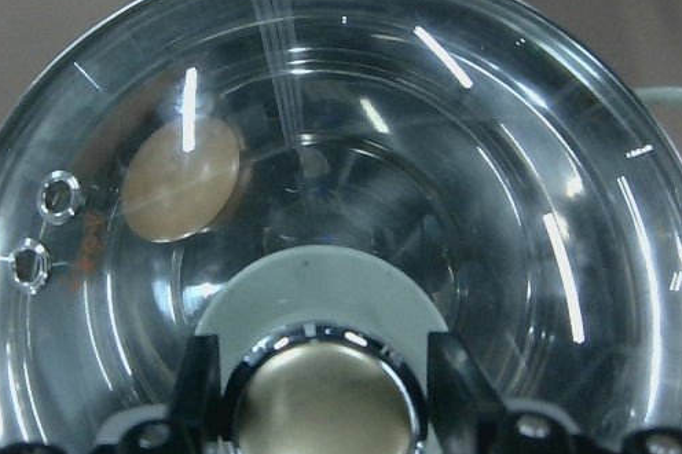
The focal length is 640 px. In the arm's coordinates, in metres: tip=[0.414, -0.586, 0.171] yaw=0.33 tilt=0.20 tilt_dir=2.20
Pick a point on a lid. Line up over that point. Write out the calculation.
Lid: at (151, 147)
Where the gripper would land: (322, 367)
Error right in the picture ≈ -0.068 m
Error up in the picture ≈ 0.063 m
Picture right, in the arm's axes = (cos(yaw), sin(yaw)) = (cos(0.33), sin(0.33)) = (0.946, 0.324)
Picture up, in the arm's axes = (-sin(yaw), cos(yaw)) = (-0.324, 0.946)
Move = error right * picture right + error up * picture up = -0.068 * (0.946, 0.324) + 0.063 * (-0.324, 0.946) = (-0.085, 0.038) m
Goal = tip + move = (0.414, -0.586) + (-0.085, 0.038) = (0.329, -0.548) m
Distance to move = sqrt((-0.085)^2 + 0.038^2) = 0.093 m
Lined up to begin with (within 0.02 m)? 0.093 >= 0.02, so no
